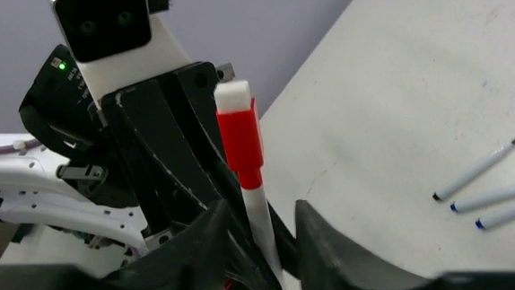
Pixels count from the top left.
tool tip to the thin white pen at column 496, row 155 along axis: 115 mm.
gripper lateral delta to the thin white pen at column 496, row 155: 211 mm right.
